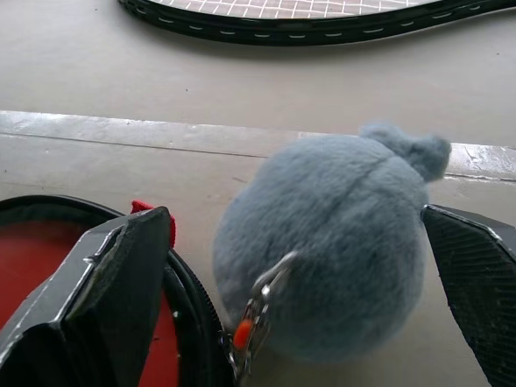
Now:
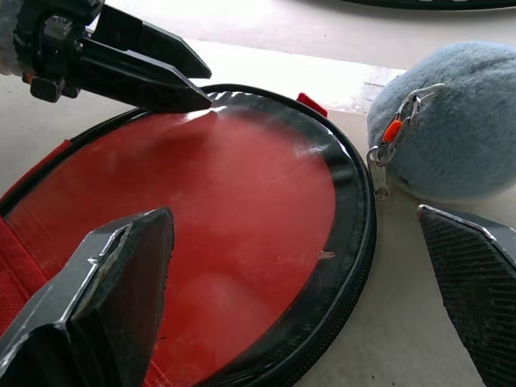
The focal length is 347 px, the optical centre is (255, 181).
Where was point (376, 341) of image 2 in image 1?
out of view
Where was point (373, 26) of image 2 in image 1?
[243, 72]
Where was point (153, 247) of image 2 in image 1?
on the gripper
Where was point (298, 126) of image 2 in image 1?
hidden
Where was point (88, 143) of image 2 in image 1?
out of view
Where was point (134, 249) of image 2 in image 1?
on the gripper
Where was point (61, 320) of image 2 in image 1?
on the gripper
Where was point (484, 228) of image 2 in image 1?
on the gripper
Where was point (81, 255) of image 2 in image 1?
on the gripper
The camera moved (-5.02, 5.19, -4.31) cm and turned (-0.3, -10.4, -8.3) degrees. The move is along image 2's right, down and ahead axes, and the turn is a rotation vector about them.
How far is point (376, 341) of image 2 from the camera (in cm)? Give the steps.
In image 1: out of view, so can't triangulate
Estimated depth ≈ 12.5 cm
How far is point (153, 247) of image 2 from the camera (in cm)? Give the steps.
In image 1: it moves with the camera, so can't triangulate
Estimated depth ≈ 8.4 cm
